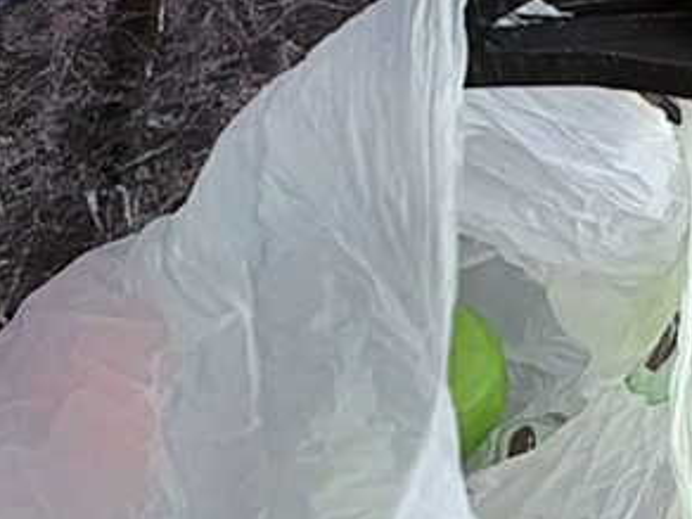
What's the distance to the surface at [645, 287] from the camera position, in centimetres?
About 18.8 cm

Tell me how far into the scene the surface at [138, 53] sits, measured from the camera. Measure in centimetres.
About 45.3 cm

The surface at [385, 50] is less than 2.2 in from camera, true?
Nope

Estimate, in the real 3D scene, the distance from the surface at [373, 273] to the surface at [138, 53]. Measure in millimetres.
About 378 mm

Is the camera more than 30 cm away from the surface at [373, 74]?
Nope

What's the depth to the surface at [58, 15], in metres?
About 0.448 m

